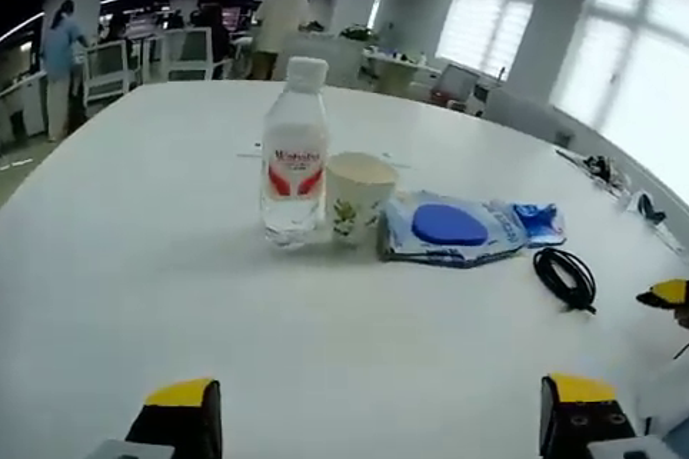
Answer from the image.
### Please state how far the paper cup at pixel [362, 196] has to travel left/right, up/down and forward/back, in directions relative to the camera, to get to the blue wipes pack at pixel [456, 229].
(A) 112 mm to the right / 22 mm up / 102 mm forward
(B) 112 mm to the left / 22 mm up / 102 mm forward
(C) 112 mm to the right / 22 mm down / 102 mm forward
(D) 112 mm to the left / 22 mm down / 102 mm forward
(C) 112 mm to the right / 22 mm down / 102 mm forward

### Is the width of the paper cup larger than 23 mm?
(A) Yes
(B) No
(A) Yes

